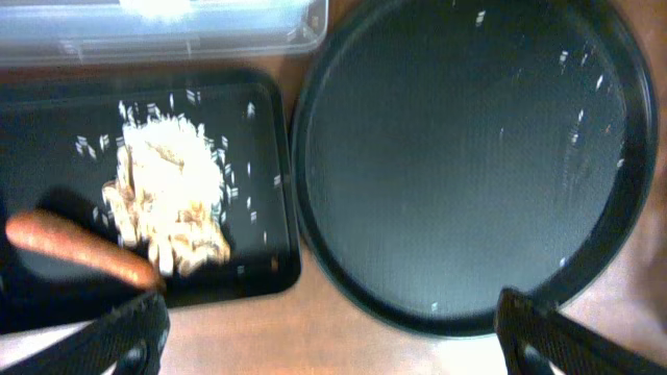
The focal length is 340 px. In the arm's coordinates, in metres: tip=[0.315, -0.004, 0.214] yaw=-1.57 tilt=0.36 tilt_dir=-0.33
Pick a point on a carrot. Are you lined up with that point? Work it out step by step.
Carrot: pixel (43, 233)
Spot straight below the gripper: (304, 197)
Gap right in the image ≈ -0.205 m
Gap up in the image ≈ -0.023 m
Image right, in the arm's axes = (cos(yaw), sin(yaw)) = (cos(-1.57), sin(-1.57)) = (0.001, -1.000)
Image up, in the arm's axes = (-sin(yaw), cos(yaw)) = (1.000, 0.001)
Move = gap right * image right + gap up * image up = -0.205 * (0.001, -1.000) + (-0.023) * (1.000, 0.001) = (-0.023, 0.205) m
Goal = tip + move = (0.315, -0.004) + (-0.023, 0.205) = (0.292, 0.201) m
Distance to move = sqrt((-0.023)^2 + 0.205^2) = 0.206 m
Lined up (within 0.02 m)? 0.206 >= 0.02, so no
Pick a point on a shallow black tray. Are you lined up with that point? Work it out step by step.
Shallow black tray: pixel (56, 293)
Spot straight below the gripper: (304, 197)
Gap right in the image ≈ -0.218 m
Gap up in the image ≈ -0.084 m
Image right, in the arm's axes = (cos(yaw), sin(yaw)) = (cos(-1.57), sin(-1.57)) = (0.001, -1.000)
Image up, in the arm's axes = (-sin(yaw), cos(yaw)) = (1.000, 0.001)
Move = gap right * image right + gap up * image up = -0.218 * (0.001, -1.000) + (-0.084) * (1.000, 0.001) = (-0.084, 0.218) m
Goal = tip + move = (0.315, -0.004) + (-0.084, 0.218) = (0.231, 0.214) m
Distance to move = sqrt((-0.084)^2 + 0.218^2) = 0.234 m
Lined up (within 0.02 m)? 0.234 >= 0.02, so no
